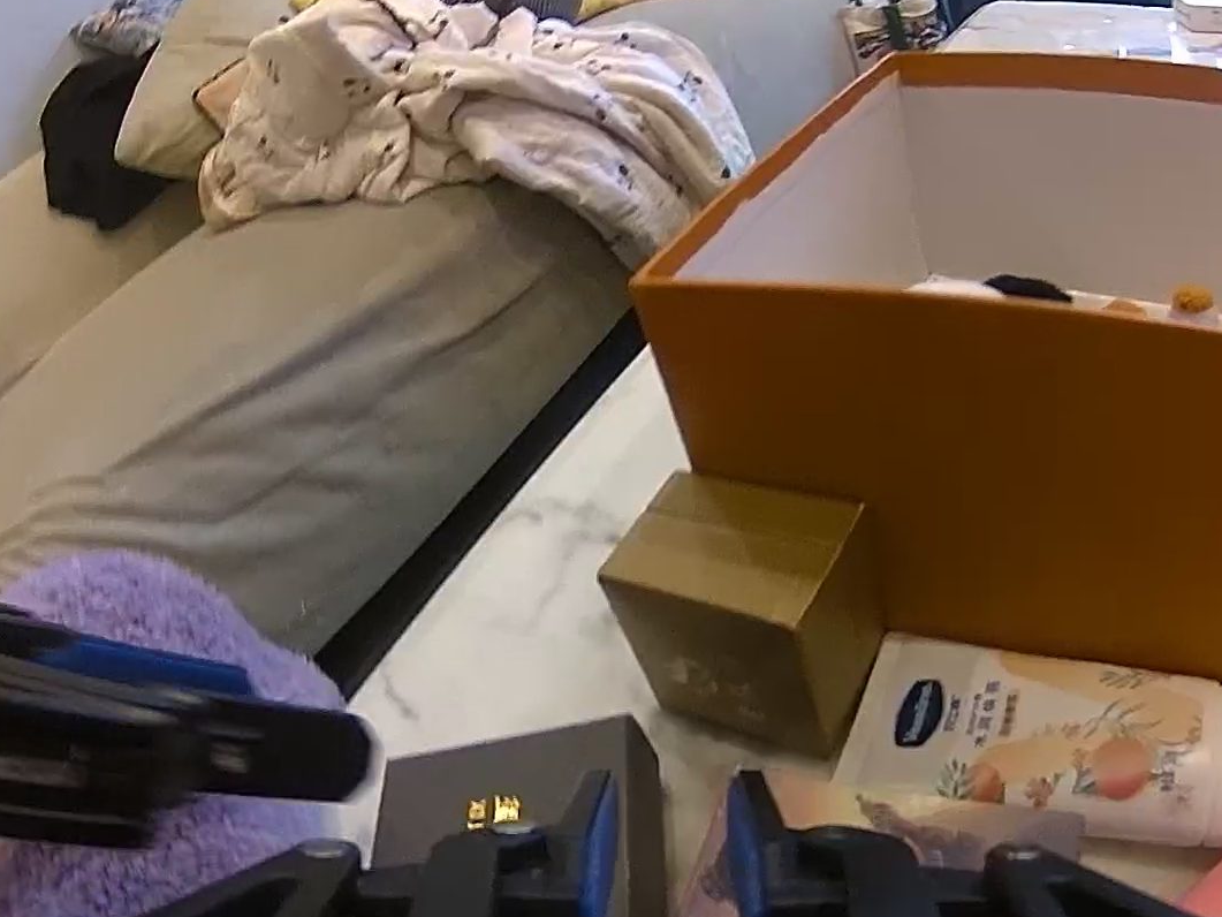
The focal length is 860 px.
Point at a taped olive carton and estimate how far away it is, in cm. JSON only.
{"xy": [745, 606], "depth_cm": 19.9}
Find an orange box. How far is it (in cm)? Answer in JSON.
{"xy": [1125, 491], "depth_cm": 16.5}
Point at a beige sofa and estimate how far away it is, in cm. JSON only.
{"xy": [274, 387], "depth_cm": 66.6}
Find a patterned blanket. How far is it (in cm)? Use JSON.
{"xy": [470, 99], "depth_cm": 74.1}
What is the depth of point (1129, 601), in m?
0.185
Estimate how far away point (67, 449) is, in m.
0.607
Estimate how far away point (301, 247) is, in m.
0.765
